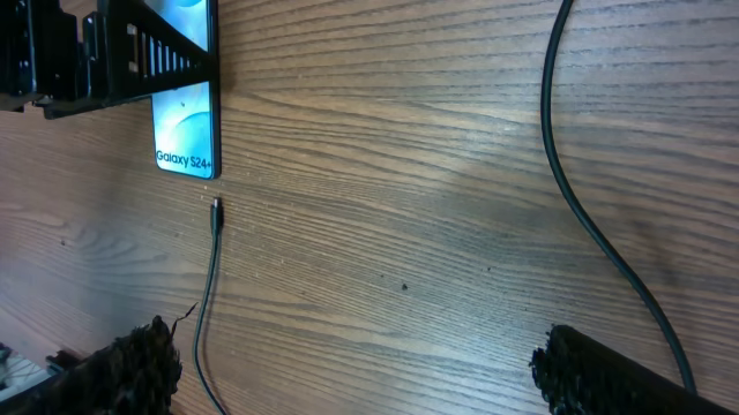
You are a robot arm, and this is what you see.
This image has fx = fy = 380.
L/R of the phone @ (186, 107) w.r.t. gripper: left
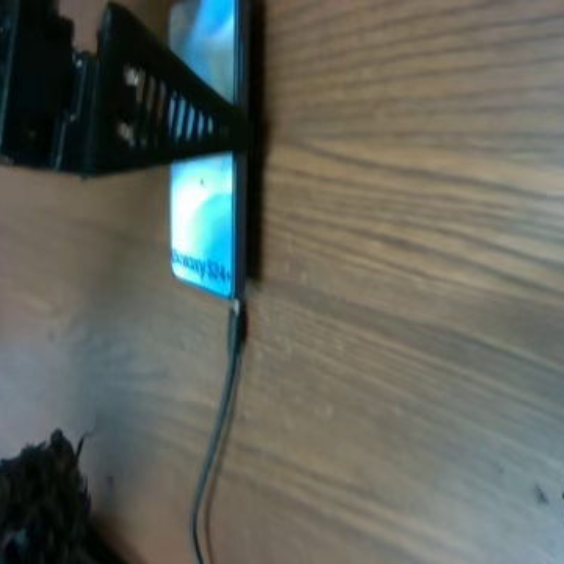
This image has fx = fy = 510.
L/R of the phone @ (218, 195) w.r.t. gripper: left
